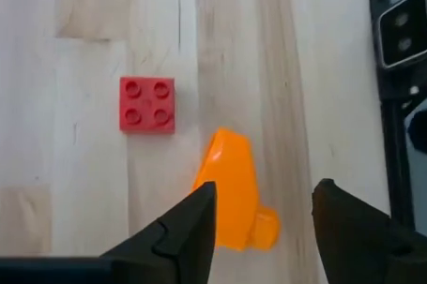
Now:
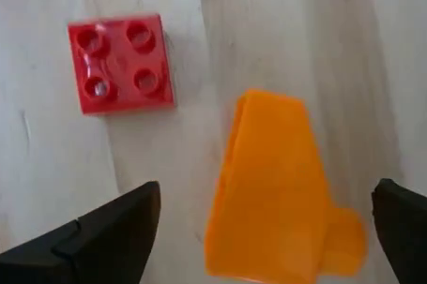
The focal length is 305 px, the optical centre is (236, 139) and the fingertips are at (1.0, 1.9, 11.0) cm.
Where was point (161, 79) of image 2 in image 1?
[169, 116]
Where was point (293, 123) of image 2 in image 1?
[242, 151]
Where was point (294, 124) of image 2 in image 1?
[243, 151]
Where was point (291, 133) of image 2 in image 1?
[241, 157]
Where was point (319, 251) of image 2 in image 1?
[249, 232]
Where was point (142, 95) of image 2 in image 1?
[156, 123]
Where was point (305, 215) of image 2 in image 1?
[243, 207]
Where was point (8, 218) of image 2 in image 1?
[50, 188]
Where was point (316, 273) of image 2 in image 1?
[247, 245]
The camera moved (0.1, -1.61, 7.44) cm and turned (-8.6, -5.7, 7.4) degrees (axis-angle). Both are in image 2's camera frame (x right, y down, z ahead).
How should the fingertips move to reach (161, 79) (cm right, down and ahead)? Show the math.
Same point in image 1: (169, 116)
Lens distortion: small
Without the rotation = (169, 116) rotated by (8.6, 5.7, -7.4) degrees = (194, 77)
Disparity in x = 194 - 161 = 33 px
Pixels from centre = 194 - 236 = -42 px
Depth = (focal length * move right - pixels from centre * move ahead) / disparity = (305 * 0.1 - (-42) * 7.44) / 33 = (30.5 - (-312.48)) / 33 = 342.98 / 33 = 10.4 cm
Right of the camera = (x - centre x) * depth / focal length = (161 - 236) * 10.4 / 305 = -2.6 cm
Down from the camera = (y - centre y) * depth / focal length = (79 - 139) * 10.4 / 305 = -2.0 cm
Offset = (right, down, depth) - fingertips = (-2.6, -2.0, 10.4) - (1.0, 1.9, 11.0) = (-3.6, -3.9, -0.6) cm
Between the fingers? no
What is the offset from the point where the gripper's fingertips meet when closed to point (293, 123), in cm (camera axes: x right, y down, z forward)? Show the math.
Same point in image 1: (242, 151)
Lens distortion: small
Without the rotation = (242, 151) rotated by (8.6, 5.7, -7.4) degrees = (271, 102)
Disparity in x = 271 - 293 = -22 px
Pixels from centre = 271 - 236 = 35 px
Depth = (focal length * move right - pixels from centre * move ahead) / disparity = (305 * 0.1 - 35 * 7.44) / (-22) = (30.5 - 260.4) / (-22) = -229.9 / (-22) = 10.5 cm
Right of the camera = (x - centre x) * depth / focal length = (293 - 236) * 10.5 / 305 = 2.0 cm
Down from the camera = (y - centre y) * depth / focal length = (123 - 139) * 10.5 / 305 = -0.6 cm
Offset = (right, down, depth) - fingertips = (2.0, -0.6, 10.5) - (1.0, 1.9, 11.0) = (1.0, -2.5, -0.5) cm
Between the fingers? no
